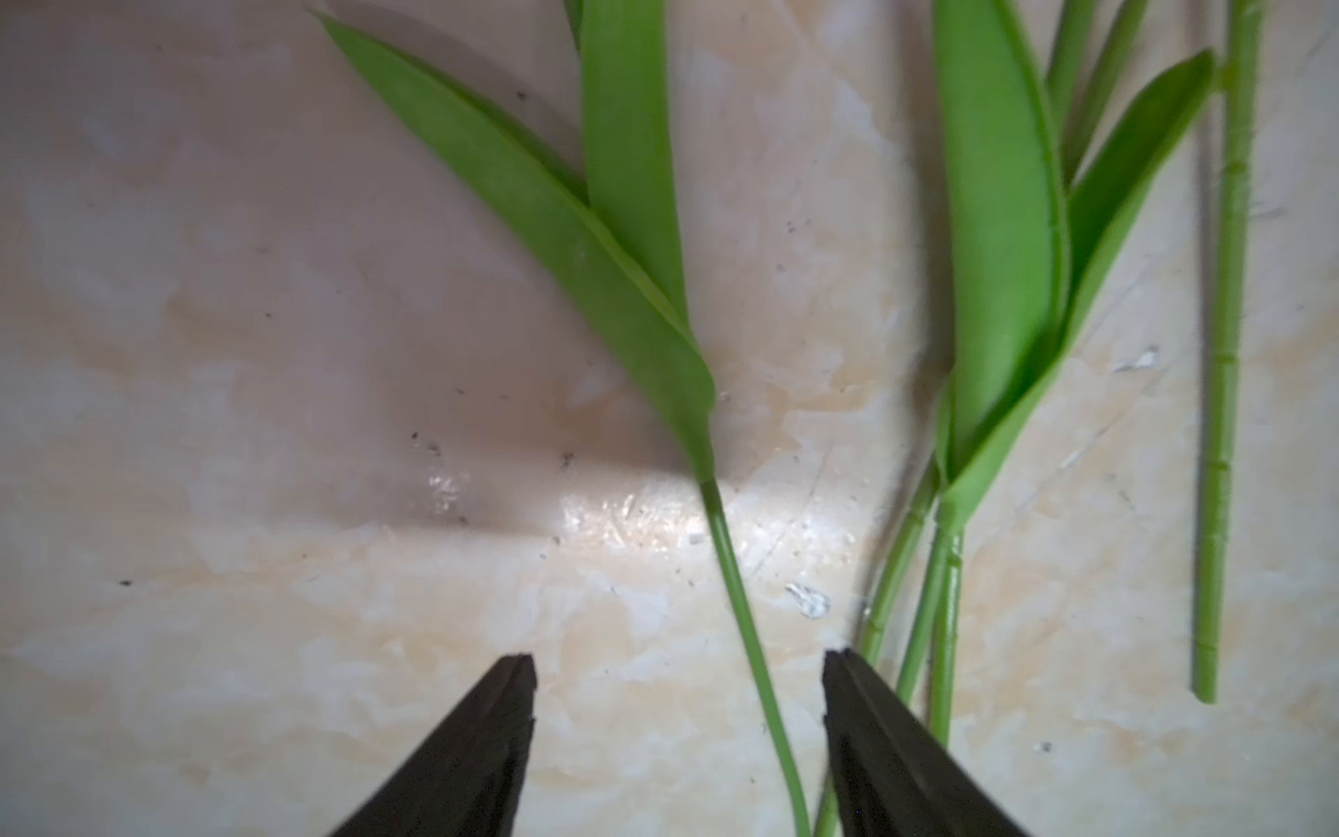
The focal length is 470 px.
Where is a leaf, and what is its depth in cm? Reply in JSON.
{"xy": [625, 91], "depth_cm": 8.9}
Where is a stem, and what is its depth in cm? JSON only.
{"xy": [713, 503], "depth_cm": 12.7}
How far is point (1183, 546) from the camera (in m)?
0.162
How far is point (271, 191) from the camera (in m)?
0.095
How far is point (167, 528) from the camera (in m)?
0.110
